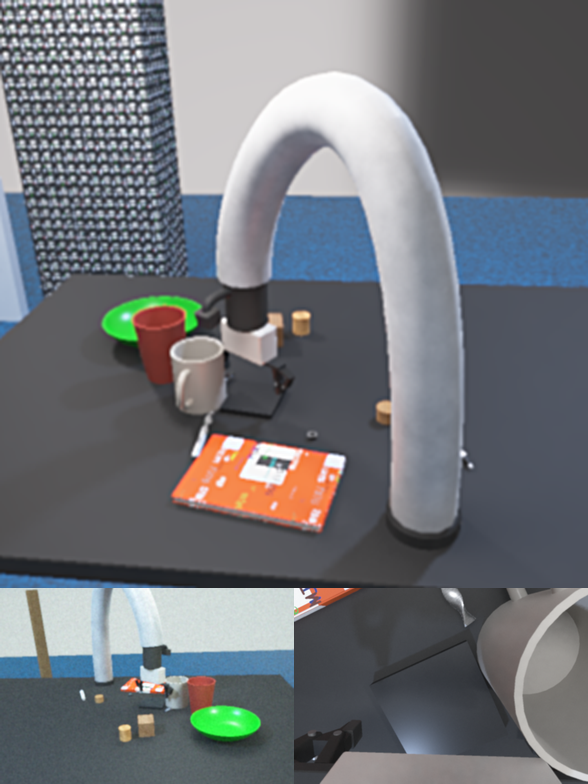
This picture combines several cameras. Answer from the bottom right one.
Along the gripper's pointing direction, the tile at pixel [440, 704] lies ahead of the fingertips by 3.0 centimeters.
